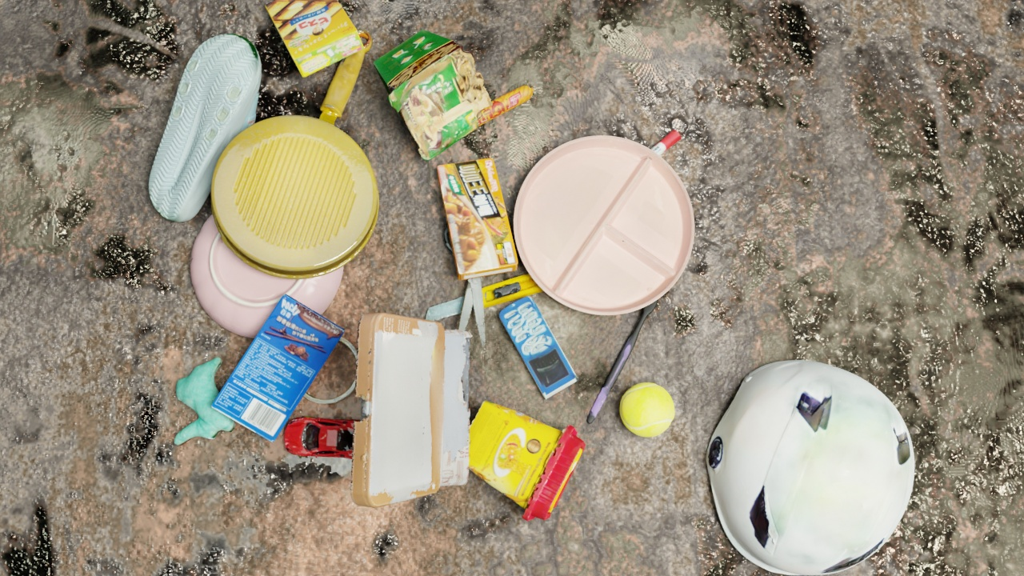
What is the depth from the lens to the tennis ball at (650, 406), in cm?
88.9
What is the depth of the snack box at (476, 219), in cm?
92.6
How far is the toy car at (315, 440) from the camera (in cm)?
88.8
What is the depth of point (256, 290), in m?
0.896
